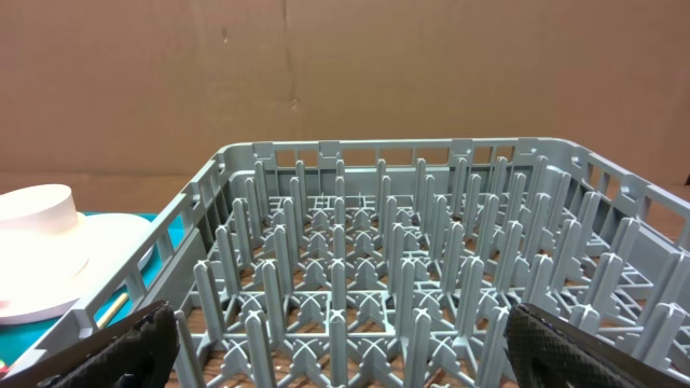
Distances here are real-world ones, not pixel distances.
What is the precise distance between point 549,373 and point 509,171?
0.472 meters

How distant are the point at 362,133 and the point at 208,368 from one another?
1.376ft

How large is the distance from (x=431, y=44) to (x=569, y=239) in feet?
1.111

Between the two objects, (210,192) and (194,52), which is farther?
(194,52)

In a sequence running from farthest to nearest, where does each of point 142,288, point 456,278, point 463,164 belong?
point 463,164, point 456,278, point 142,288

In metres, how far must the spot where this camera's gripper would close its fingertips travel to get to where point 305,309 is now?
0.230

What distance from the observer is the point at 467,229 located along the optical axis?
0.452 m

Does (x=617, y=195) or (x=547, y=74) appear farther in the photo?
(x=547, y=74)

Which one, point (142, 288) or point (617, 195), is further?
point (617, 195)

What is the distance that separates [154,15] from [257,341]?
54.5 centimetres

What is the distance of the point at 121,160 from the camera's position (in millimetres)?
655

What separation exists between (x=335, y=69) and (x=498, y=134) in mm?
287

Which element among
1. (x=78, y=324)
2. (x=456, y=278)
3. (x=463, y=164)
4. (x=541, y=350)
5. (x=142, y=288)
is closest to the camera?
(x=541, y=350)

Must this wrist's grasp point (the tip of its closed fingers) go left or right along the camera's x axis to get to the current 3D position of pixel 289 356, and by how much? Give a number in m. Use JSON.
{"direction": "left", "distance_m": 0.043}

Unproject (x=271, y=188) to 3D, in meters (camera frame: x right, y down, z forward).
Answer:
(-0.104, -0.006, 0.515)

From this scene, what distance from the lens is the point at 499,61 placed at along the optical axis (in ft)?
1.738

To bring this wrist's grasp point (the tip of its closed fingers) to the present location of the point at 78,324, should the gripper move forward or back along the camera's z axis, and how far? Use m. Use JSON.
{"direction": "forward", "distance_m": 0.118}

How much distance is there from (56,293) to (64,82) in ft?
1.413

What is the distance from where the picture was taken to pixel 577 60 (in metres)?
0.520

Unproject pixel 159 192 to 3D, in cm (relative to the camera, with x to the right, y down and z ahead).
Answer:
(-31.4, 0.0, 59.8)

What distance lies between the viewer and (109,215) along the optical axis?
18.88 inches

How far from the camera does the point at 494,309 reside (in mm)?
258

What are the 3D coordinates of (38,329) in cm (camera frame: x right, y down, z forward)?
(-28.2, 12.7, 32.2)

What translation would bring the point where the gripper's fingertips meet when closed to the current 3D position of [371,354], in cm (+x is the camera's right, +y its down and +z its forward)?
(2.2, 8.7, 16.7)

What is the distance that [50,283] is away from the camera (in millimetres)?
355

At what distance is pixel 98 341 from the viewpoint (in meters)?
0.068

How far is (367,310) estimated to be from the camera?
12.58 inches
